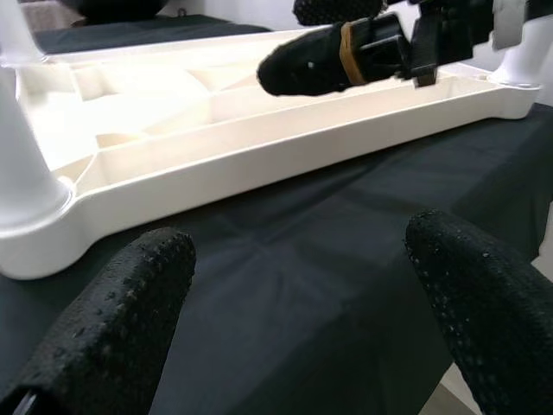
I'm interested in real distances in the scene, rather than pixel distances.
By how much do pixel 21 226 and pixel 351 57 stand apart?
0.19m

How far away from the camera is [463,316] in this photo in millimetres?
73

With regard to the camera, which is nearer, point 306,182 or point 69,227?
point 69,227

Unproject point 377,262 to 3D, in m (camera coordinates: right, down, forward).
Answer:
(0.055, 0.031, 0.198)

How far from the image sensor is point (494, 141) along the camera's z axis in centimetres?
32.6

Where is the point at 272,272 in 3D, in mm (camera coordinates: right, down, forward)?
(-3, 35, 189)

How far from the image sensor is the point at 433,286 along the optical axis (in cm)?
8.5

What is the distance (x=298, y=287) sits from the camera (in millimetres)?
182

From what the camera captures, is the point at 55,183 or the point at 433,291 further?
the point at 55,183

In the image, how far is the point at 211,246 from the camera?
0.659ft

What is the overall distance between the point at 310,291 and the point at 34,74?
0.37 metres

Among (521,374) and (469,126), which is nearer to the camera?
(521,374)

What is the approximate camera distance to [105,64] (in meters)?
0.39

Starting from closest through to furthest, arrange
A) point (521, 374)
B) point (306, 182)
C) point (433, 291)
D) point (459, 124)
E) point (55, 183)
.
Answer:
point (521, 374) < point (433, 291) < point (55, 183) < point (306, 182) < point (459, 124)

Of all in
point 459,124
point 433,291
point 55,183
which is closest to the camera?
point 433,291

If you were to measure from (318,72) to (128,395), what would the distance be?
19.2 centimetres

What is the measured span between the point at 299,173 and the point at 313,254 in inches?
3.27

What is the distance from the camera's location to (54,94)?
14.14 inches

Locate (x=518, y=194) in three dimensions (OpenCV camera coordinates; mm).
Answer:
(212, -11, 310)

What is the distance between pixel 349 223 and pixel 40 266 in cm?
17.4

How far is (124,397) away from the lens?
0.06 m

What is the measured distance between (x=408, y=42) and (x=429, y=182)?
0.11 metres

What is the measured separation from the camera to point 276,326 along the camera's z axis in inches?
6.44
